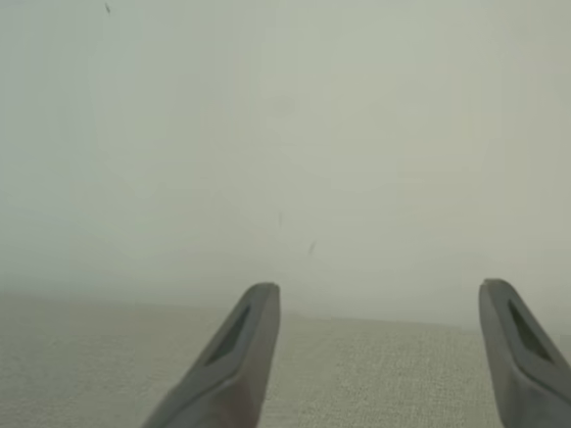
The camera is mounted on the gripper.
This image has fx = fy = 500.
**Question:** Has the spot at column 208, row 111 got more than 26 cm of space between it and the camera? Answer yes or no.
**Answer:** Yes.

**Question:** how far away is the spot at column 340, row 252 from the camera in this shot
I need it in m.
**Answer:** 0.556 m.

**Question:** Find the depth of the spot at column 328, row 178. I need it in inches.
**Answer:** 21.1 in.

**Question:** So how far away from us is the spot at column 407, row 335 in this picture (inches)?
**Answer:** 15.2 in.

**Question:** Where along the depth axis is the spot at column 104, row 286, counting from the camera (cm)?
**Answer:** 68.4 cm.

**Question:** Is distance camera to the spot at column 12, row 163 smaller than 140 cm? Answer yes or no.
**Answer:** Yes.

